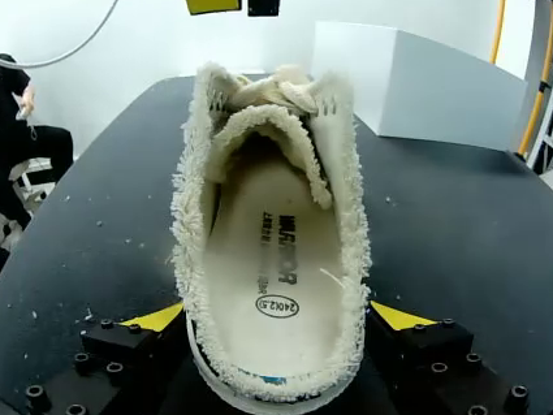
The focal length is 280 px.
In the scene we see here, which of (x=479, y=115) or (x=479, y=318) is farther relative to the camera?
(x=479, y=115)

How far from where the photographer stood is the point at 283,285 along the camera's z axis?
112mm

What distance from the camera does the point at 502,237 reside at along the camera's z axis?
184 millimetres

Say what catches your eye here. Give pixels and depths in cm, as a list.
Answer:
- insole [275, 254]: 12.4 cm

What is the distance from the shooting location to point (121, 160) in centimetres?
25.1

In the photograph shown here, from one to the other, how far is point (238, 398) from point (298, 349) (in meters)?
0.03

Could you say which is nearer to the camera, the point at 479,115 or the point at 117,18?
the point at 479,115

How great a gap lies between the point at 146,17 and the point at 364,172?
4.816ft

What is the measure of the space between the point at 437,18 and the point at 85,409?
1808 millimetres

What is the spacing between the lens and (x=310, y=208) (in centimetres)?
14.3

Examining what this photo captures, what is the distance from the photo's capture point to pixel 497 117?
0.31 metres

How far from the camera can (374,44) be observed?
0.30m

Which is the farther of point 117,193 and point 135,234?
point 117,193

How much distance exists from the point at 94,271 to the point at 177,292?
0.200 ft

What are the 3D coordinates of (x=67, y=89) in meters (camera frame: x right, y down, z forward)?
(-1.287, -0.731, 1.203)

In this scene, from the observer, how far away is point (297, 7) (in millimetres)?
1122

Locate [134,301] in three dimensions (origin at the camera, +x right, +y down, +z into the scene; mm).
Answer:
(-78, 51, 130)

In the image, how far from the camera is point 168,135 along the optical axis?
298mm
